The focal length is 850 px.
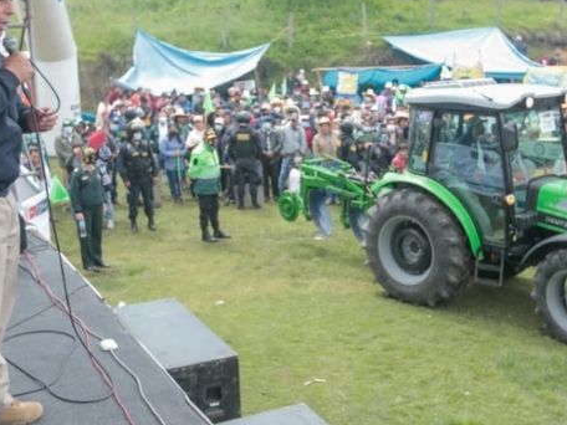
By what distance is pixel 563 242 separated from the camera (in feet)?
24.4

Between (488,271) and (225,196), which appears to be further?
(225,196)

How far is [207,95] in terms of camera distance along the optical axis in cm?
1985

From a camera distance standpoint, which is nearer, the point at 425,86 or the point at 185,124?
the point at 425,86

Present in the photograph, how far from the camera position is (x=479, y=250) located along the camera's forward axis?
8.07m

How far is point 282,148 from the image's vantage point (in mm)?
14567

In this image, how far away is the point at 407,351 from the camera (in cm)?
743

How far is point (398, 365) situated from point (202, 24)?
2383 centimetres

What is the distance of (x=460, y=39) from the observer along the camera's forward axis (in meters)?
24.3

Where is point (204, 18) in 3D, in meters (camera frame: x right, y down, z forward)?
(-2.81, -6.94, 30.03)

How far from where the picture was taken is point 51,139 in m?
17.1

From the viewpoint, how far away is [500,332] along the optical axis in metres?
7.90

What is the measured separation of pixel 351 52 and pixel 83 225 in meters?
19.3

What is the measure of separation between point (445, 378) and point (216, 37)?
74.8 feet

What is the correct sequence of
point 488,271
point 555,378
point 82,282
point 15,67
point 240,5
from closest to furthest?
point 15,67, point 82,282, point 555,378, point 488,271, point 240,5

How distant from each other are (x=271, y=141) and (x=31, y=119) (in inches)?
440

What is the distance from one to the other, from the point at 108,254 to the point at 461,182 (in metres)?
5.15

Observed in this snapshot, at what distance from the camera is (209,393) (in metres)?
4.51

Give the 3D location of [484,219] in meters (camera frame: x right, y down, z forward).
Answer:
(1.83, 0.06, 7.96)

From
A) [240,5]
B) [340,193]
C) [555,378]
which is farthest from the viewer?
[240,5]

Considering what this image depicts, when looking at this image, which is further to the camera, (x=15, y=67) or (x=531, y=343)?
(x=531, y=343)

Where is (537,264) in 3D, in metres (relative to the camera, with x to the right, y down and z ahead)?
(2.24, 0.45, 7.75)

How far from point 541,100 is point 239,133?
6822 mm
